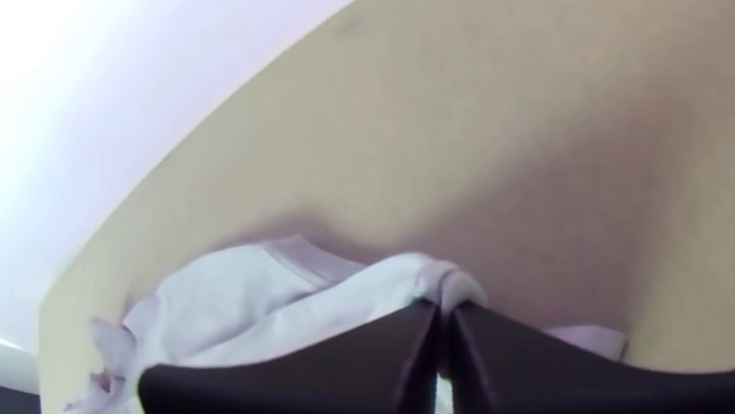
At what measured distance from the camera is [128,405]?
38.1 cm

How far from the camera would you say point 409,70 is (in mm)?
337

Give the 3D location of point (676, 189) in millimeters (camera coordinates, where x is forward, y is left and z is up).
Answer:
(194, -167, 9)

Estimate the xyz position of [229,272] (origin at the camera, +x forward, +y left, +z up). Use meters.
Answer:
(0.325, 0.108, -0.051)

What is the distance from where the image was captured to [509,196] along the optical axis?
0.252 metres

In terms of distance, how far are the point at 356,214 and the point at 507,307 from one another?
131 mm

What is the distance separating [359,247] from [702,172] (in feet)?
0.738

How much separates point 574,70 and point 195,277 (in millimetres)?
335

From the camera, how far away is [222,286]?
12.94 inches

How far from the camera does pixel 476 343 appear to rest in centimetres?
6.6

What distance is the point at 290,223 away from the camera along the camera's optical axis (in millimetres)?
350

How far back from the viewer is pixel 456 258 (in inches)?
10.15

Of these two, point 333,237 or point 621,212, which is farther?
point 333,237

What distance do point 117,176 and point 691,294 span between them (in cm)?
66.8

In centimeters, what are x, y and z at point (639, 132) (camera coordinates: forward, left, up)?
(21.6, -15.7, 4.4)

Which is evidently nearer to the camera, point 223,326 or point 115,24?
point 223,326

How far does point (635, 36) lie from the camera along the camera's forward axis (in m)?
0.236

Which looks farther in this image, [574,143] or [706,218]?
[574,143]

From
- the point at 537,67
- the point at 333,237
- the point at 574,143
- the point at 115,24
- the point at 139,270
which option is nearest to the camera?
the point at 574,143

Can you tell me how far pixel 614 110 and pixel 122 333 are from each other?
49.5 cm

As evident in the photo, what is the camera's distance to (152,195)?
523 millimetres

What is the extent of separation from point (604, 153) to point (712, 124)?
0.235 feet

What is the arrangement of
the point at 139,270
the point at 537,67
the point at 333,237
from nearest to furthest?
the point at 537,67 < the point at 333,237 < the point at 139,270
